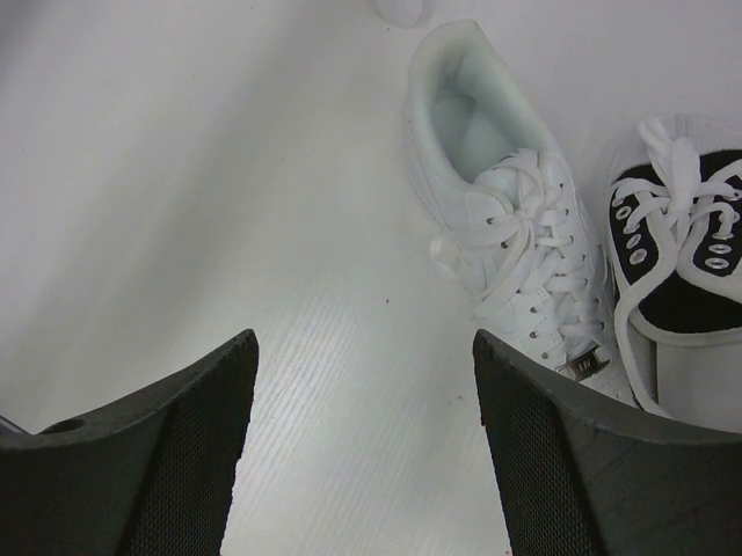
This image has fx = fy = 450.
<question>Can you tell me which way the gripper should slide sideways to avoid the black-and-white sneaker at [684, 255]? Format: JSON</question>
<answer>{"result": "left"}</answer>
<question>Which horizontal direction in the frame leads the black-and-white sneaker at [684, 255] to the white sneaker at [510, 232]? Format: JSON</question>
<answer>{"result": "left"}</answer>
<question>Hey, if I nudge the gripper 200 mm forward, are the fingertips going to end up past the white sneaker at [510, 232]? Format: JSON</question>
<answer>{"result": true}</answer>
